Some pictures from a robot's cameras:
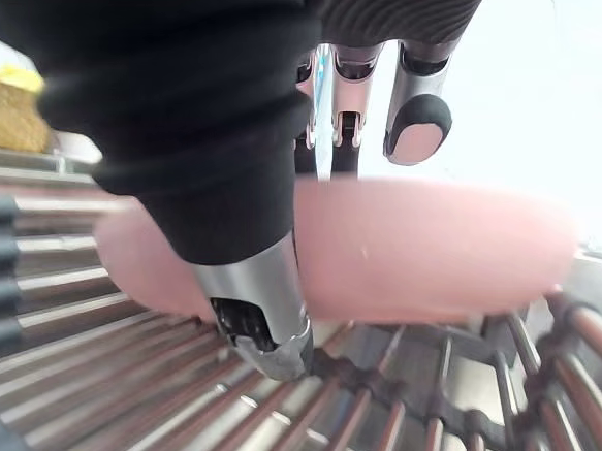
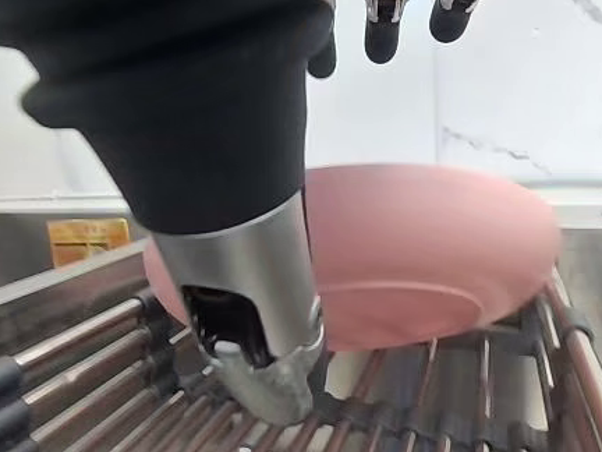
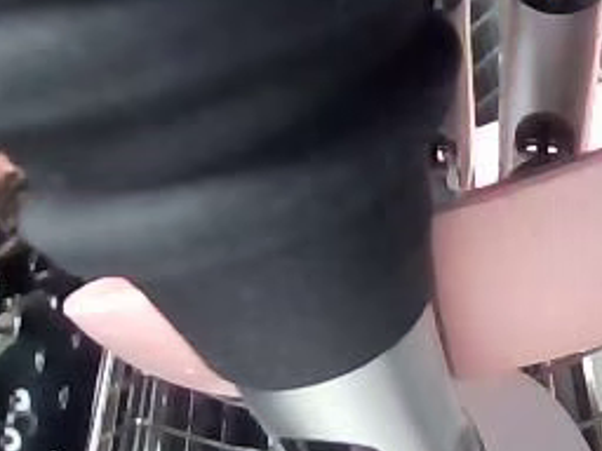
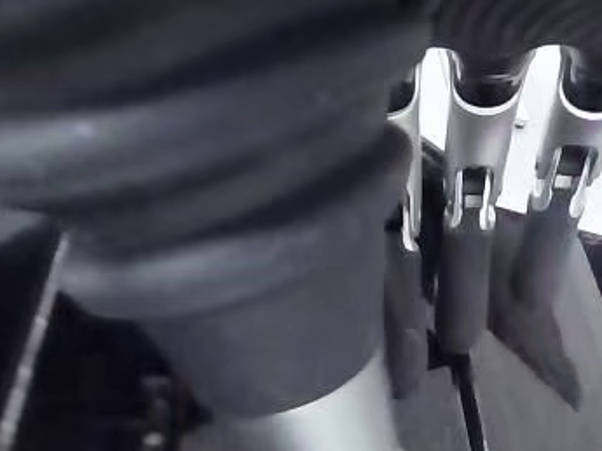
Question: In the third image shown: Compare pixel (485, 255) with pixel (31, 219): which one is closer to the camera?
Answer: pixel (31, 219)

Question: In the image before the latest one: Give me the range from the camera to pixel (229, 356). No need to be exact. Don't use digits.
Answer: seven centimetres

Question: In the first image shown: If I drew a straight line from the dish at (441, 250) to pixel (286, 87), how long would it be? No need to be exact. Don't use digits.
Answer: seven centimetres

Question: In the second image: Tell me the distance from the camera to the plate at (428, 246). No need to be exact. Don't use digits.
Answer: eleven centimetres

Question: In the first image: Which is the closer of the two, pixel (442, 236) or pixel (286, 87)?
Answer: pixel (286, 87)

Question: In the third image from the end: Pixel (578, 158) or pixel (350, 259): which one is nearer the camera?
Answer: pixel (350, 259)

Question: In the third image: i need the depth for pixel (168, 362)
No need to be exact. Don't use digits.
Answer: ten centimetres

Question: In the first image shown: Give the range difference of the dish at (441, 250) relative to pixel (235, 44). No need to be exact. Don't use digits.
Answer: five centimetres

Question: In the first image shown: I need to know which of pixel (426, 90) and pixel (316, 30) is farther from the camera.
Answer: pixel (426, 90)

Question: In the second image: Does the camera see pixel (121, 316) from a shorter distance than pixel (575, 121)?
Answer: yes

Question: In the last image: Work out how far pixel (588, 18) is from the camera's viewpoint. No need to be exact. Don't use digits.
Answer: six centimetres

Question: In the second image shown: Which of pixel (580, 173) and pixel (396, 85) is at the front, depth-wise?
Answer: pixel (580, 173)

